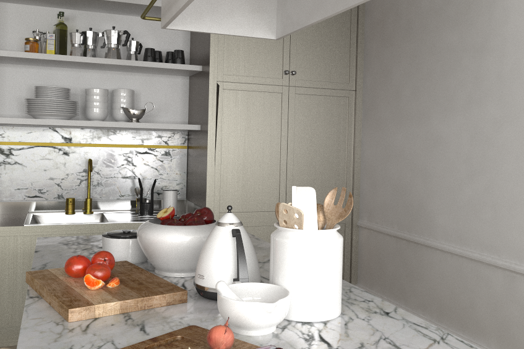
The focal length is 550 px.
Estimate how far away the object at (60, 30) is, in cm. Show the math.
Opposite edges: (60, 11), (60, 54)
True size ≈ 26.0 cm
Size in pixels = 54 − 11 = 43 px
Distance = focal length × true size ÷ size in pixels = 550 × 26.0 ÷ 43 = 332.6 cm
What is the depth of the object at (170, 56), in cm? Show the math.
Opposite edges: (143, 54), (184, 57)
True size ≈ 26.2 cm
Size in pixels = √((184 − 143)² + (57 − 54)²) = 41 px
Distance = focal length × true size ÷ size in pixels = 550 × 26.2 ÷ 41 = 351.5 cm
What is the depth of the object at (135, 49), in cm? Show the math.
Opposite edges: (133, 37), (131, 60)
True size ≈ 14.3 cm
Size in pixels = √((133 − 131)² + (60 − 37)²) = 23 px
Distance = focal length × true size ÷ size in pixels = 550 × 14.3 ÷ 23 = 342.0 cm
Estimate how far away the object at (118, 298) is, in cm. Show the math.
Opposite edges: (47, 302), (184, 289)
True size ≈ 36.1 cm
Size in pixels = √((184 − 47)² + (302 − 289)²) = 138 px
Distance = focal length × true size ÷ size in pixels = 550 × 36.1 ÷ 138 = 143.9 cm
